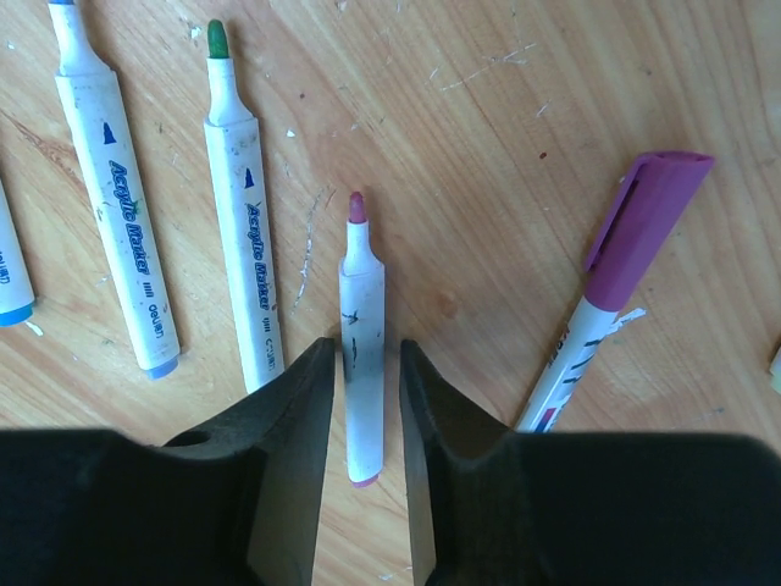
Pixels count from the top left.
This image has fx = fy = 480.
Input: Would a 31mm advance of the TCP along its approach vector fall short of the white marker at column 232, row 128? Write 1 for yes and 0 for no.
Output: 0
Input: Is the purple cap at column 660, row 183 less than 170mm away from the gripper tips or not? Write 1 for yes and 0 for no.
Output: 1
Input: How far is the pale violet marker at column 88, row 86 displaced sideways from the gripper fingers in mm? Reply in plain English.
Output: Laterally, the pale violet marker at column 88, row 86 lies away from the gripper tips by 61mm left.
Input: Say whether the bare pink nib at column 356, row 200 is less than 100mm from the pincer tips. Write 1 for yes and 0 for no.
Output: 1
Input: Along the gripper's pointing direction, how far is the fingertip plane from the pale violet marker at column 88, row 86 in mm? Reply in plain English.
Output: Projected onto the approach axis, the distance from the fingertips to the pale violet marker at column 88, row 86 comes to 22mm.
